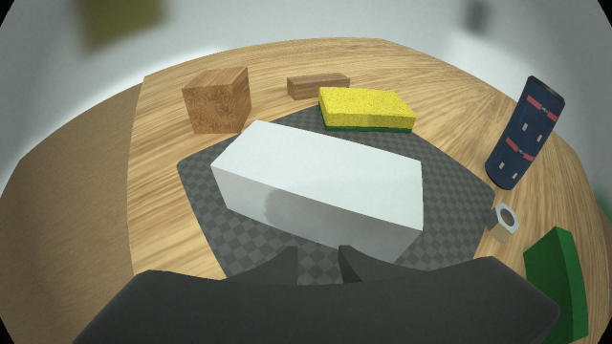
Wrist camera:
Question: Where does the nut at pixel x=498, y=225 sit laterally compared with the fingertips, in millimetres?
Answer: 165 millimetres to the right

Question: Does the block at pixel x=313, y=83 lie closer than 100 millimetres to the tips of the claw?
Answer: No

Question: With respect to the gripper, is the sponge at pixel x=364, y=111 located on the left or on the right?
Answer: Right

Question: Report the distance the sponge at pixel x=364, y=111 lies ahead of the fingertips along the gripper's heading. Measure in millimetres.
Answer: 135 millimetres

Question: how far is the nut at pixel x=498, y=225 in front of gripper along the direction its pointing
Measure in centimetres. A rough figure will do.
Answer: 2 centimetres

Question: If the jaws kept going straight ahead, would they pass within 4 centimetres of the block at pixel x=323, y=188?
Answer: Yes

